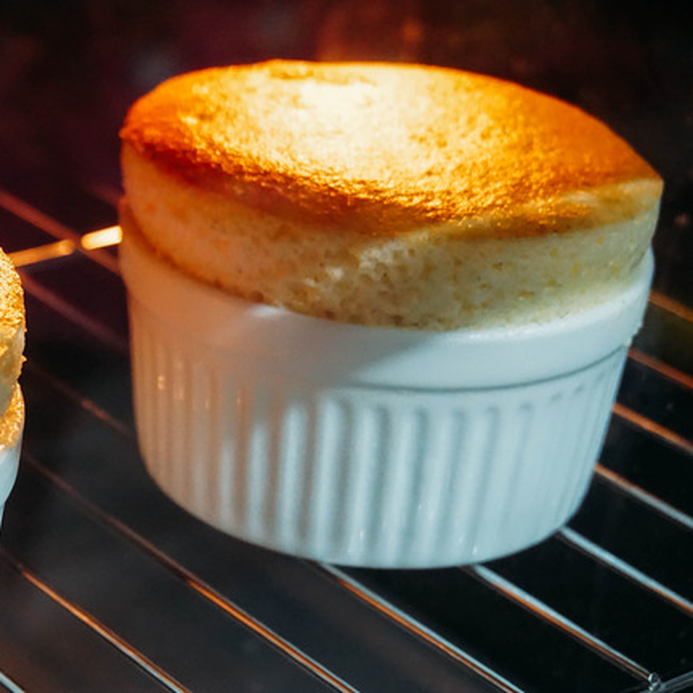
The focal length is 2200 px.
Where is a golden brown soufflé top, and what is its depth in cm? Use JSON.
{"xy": [380, 146], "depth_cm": 37.3}
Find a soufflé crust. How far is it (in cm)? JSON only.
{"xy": [385, 191], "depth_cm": 35.9}
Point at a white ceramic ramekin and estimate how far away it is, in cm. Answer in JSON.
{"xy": [371, 419], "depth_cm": 37.3}
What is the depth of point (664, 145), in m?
0.454
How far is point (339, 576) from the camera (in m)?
0.394
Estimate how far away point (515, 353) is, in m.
0.363
